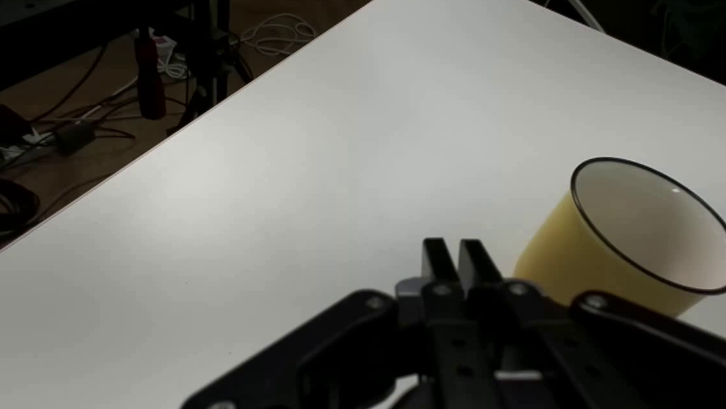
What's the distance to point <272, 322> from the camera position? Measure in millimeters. approx. 253 millimeters
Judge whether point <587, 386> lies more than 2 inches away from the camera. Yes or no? yes
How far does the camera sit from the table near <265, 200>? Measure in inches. approx. 12.3 inches
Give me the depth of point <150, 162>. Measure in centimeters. approx. 31.0 centimeters
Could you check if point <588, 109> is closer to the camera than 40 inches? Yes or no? yes
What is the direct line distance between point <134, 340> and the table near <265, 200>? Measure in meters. approx. 0.117 meters
